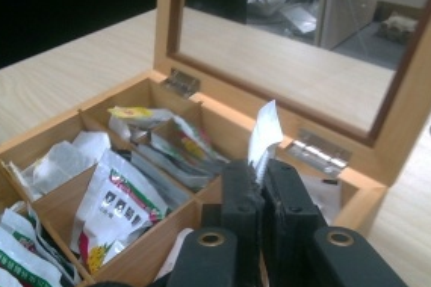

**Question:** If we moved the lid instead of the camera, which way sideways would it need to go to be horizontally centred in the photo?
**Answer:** left

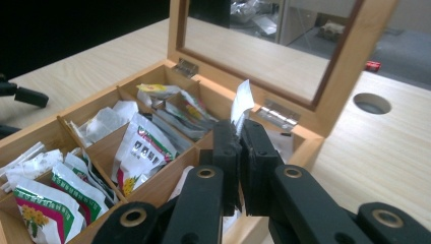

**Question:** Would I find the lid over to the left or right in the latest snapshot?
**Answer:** right

